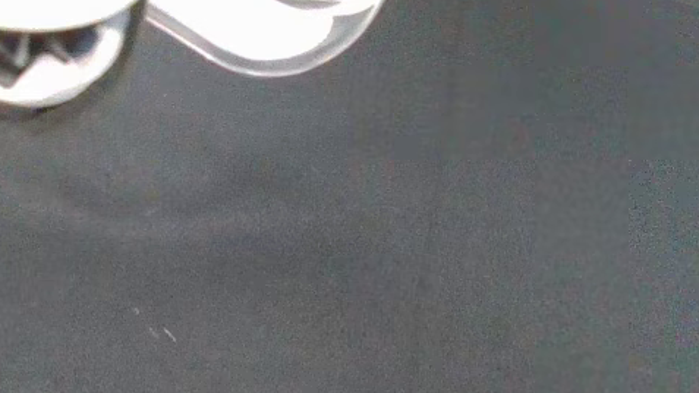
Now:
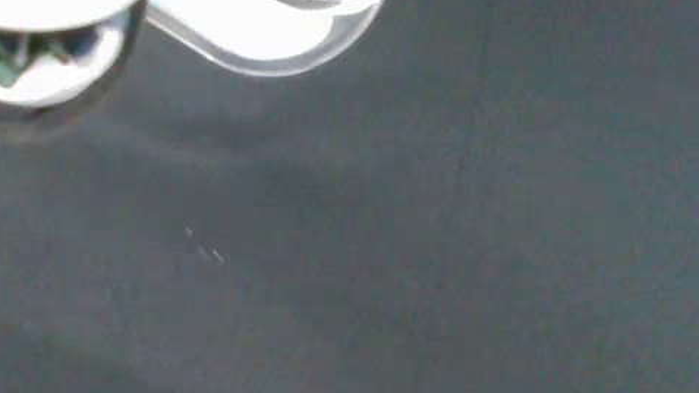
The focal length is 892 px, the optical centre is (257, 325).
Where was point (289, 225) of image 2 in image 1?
[247, 296]
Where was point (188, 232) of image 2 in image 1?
[136, 311]
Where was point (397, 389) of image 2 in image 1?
out of view
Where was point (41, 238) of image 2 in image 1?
out of view
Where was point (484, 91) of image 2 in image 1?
[448, 145]
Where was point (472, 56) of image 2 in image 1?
[434, 111]
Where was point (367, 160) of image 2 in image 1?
[328, 223]
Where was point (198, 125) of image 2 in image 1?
[144, 198]
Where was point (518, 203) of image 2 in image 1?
[493, 257]
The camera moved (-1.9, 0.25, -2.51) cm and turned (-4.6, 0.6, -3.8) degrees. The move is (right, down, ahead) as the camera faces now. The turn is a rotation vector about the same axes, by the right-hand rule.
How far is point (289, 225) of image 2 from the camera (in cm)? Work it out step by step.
In image 1: (247, 296)
Lens distortion: small
Without the rotation = (247, 296) rotated by (4.6, -0.6, 3.8) degrees = (242, 223)
Parallax in x = 242 − 289 = -47 px
Pixels from centre = 242 − 257 = -15 px
Depth = (focal length × move right − pixels from centre × move ahead) / parallax = (892 × (-1.9) − (-15) × (-2.51)) / (-47) = (-1694.8 − 37.65) / (-47) = -1732.45 / (-47) = 36.9 cm
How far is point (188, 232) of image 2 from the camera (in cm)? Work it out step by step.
In image 1: (136, 311)
Lens distortion: small
Without the rotation = (136, 311) rotated by (4.6, -0.6, 3.8) degrees = (129, 231)
Parallax in x = 129 − 188 = -59 px
Pixels from centre = 129 − 257 = -128 px
Depth = (focal length × move right − pixels from centre × move ahead) / parallax = (892 × (-1.9) − (-128) × (-2.51)) / (-59) = (-1694.8 − 321.28) / (-59) = -2016.08 / (-59) = 34.2 cm
